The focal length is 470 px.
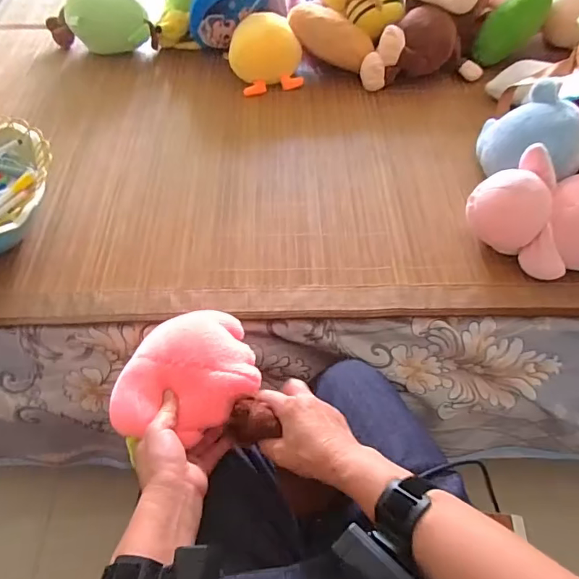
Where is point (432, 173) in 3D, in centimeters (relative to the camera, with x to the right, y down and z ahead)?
(25.1, -20.0, 85.3)

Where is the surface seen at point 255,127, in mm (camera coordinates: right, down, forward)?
(-69, -313, 943)

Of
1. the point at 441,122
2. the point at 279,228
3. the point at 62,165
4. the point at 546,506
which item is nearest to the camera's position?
the point at 279,228

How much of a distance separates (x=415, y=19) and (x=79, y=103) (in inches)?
28.01

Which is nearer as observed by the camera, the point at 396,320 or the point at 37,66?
the point at 396,320

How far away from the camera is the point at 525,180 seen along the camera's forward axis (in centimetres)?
67.7

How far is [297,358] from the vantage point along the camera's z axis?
0.70 m

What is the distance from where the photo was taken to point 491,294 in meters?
0.69

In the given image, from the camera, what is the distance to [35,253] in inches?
28.84

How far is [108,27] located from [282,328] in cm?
83.1

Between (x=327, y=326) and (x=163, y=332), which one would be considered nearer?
(x=163, y=332)

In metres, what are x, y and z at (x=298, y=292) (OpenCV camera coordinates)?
(0.012, 0.007, 0.682)

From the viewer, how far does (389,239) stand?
2.468 feet

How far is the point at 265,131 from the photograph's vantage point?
93.6cm

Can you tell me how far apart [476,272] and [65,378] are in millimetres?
637

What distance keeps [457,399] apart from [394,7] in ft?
2.79

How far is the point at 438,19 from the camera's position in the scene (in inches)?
39.73

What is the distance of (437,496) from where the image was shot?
1.212 feet

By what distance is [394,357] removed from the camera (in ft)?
2.24

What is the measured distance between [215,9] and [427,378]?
2.806ft

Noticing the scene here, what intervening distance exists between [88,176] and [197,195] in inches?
8.23

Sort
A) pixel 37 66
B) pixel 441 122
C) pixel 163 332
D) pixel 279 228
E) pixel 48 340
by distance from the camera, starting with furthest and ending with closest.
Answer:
pixel 37 66 → pixel 441 122 → pixel 279 228 → pixel 48 340 → pixel 163 332

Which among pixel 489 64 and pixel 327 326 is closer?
pixel 327 326
